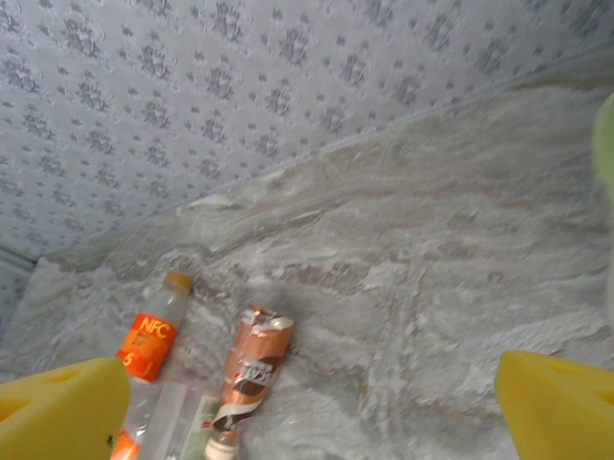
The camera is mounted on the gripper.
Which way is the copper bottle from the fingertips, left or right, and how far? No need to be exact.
6 centimetres left
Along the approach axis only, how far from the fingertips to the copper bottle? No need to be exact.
22 centimetres
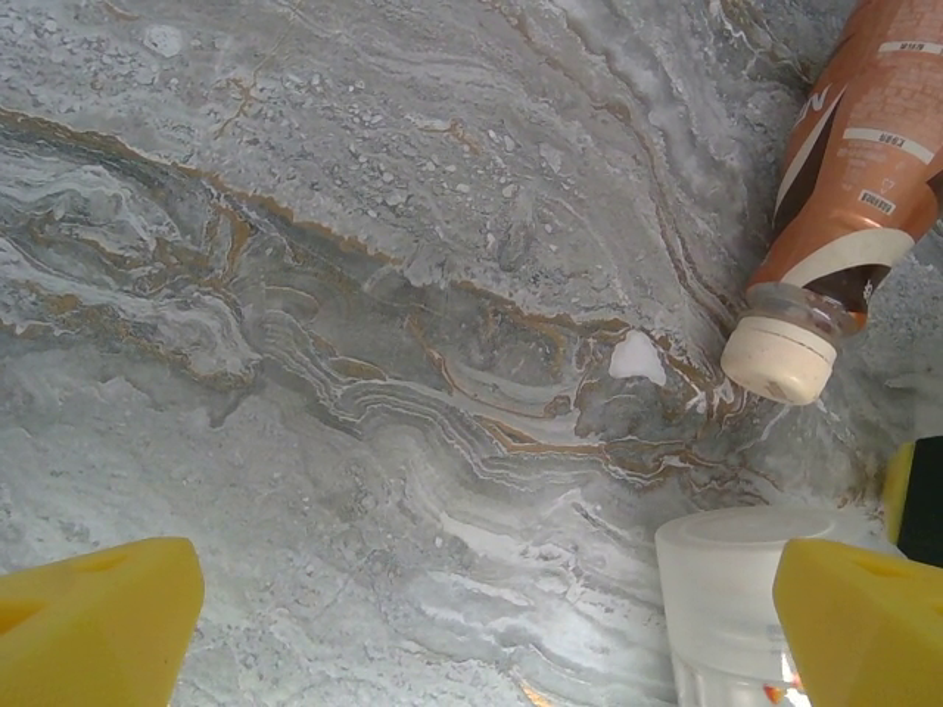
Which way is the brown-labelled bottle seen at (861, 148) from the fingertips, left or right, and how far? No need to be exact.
12 centimetres right
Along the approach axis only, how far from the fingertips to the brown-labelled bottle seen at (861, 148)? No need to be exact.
12 centimetres
